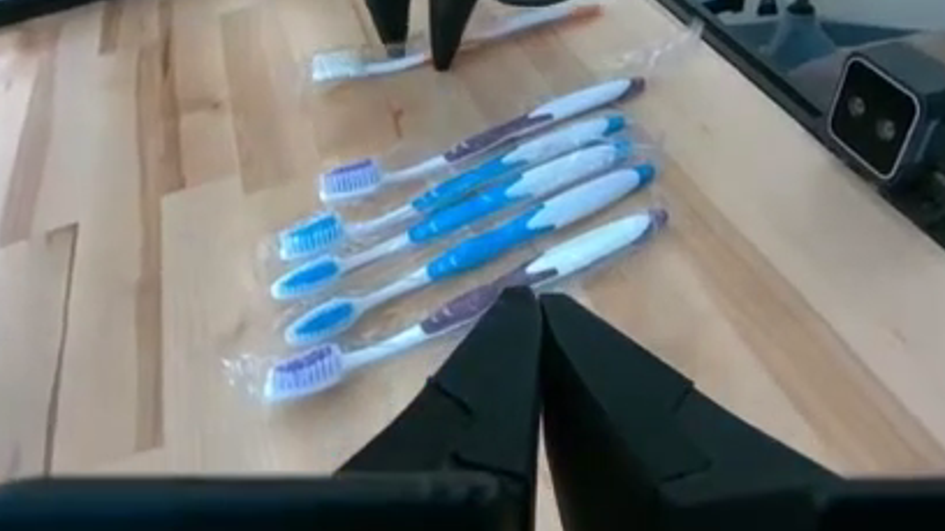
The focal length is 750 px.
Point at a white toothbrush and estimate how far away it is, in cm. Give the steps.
Location: (309, 372)
Endpoints: (265, 391), (666, 222)
Size in the image = √((666 − 265)² + (391 − 222)²) = 435 px
Actual size ≈ 19.4 cm
Depth = focal length × actual size / size in the image = 750 × 19.4 / 435 = 33.4 cm
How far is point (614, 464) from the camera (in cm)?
6.7
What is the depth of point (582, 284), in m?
0.334
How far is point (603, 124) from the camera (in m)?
0.404
